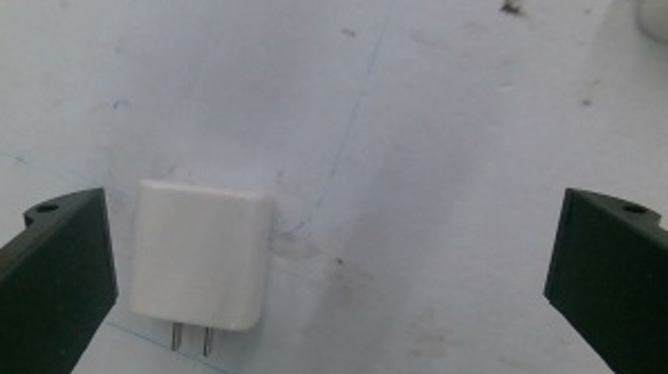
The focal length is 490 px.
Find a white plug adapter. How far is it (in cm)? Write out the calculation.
Position in the image: (202, 227)
Edge pixels: (192, 324), (207, 188)
Apparent span = √((207 - 192)² + (324 - 188)²) = 137 px
True span ≈ 4.9 cm
Depth = focal length · true span / apparent span = 490 · 4.9 / 137 = 17.5 cm
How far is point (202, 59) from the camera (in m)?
0.191
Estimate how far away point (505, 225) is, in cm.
17.7
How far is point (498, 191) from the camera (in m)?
0.177
